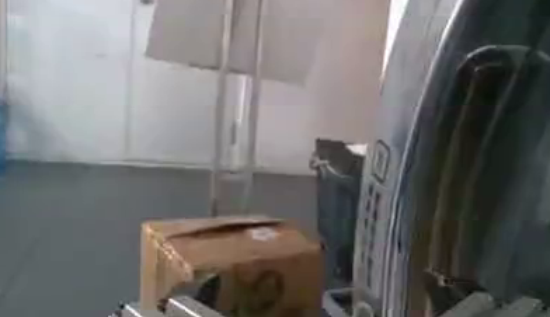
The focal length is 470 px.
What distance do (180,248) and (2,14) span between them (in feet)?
7.741

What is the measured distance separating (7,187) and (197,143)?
1.125 m

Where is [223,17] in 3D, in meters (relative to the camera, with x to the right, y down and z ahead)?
(-0.141, -0.396, 1.333)

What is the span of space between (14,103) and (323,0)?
6.907 ft

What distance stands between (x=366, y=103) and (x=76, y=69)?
1804 mm

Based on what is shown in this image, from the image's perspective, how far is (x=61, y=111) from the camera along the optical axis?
2843mm

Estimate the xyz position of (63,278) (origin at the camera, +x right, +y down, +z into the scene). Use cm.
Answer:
(-61.4, 35.0, 137.8)

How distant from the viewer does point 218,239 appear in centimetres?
108.5

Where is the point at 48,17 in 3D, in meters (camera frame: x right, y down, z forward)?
(-1.295, -0.806, 2.760)

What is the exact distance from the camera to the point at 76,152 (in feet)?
9.503

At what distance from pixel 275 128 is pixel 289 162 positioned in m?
0.237

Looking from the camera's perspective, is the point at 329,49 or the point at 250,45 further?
the point at 329,49

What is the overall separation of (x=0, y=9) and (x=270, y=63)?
2006 mm

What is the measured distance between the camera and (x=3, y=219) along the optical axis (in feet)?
5.996

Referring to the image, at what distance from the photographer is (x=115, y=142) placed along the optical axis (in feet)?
9.660

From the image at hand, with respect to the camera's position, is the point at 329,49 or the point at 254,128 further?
the point at 329,49

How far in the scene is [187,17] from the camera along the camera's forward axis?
1.309m

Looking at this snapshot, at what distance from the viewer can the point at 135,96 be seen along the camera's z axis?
2.934m

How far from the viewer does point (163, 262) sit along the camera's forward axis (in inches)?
40.54

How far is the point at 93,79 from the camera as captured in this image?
2.864 metres
